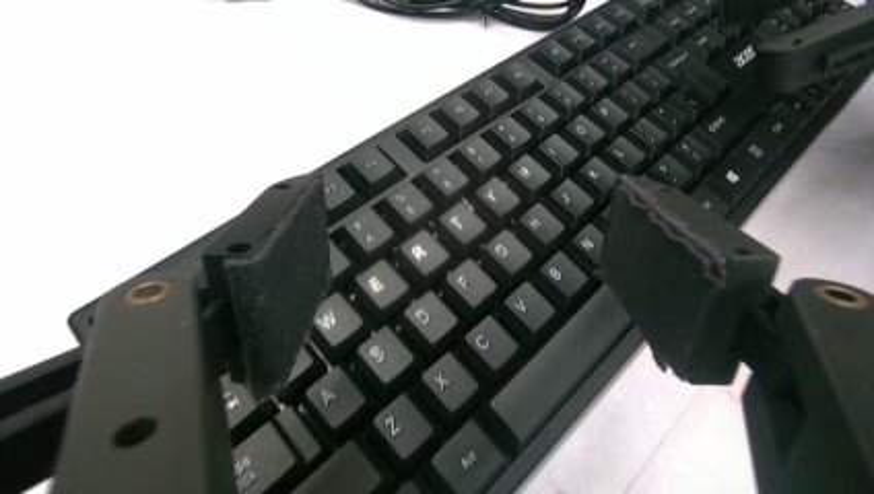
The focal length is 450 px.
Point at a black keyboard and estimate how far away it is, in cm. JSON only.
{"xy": [475, 338], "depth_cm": 14.4}
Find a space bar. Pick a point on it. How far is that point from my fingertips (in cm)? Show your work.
Where the fingertips would meet: at (457, 227), depth: about 10.8 cm
Space bar: at (528, 400), depth: about 13.8 cm
Ahead = object depth - fingertip depth = 13.8 - 10.8 = 3.0 cm
Right of the fingertips: about 2.3 cm
Down from the fingertips: about 5.2 cm
Straight-line distance = sqrt(ahead^2 + right^2 + down^2) = sqrt(3.0^2 + 2.3^2 + 5.2^2) = 6.4 cm
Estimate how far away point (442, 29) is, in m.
0.253
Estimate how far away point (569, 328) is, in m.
0.151
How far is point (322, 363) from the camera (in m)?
0.136
